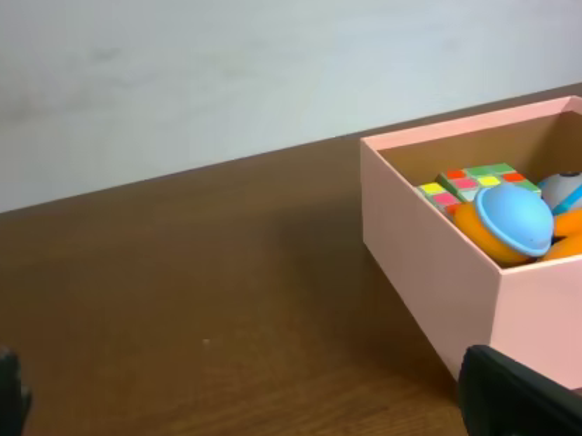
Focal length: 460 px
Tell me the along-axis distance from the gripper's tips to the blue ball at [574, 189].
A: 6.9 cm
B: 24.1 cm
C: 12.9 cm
B

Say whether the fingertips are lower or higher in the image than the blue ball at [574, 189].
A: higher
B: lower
B

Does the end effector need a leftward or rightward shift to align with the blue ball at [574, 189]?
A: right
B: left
A

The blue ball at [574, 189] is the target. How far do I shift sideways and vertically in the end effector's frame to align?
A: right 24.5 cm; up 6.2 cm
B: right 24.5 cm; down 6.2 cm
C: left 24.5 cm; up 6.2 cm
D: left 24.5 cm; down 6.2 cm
B

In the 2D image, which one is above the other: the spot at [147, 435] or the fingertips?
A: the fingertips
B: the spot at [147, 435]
A

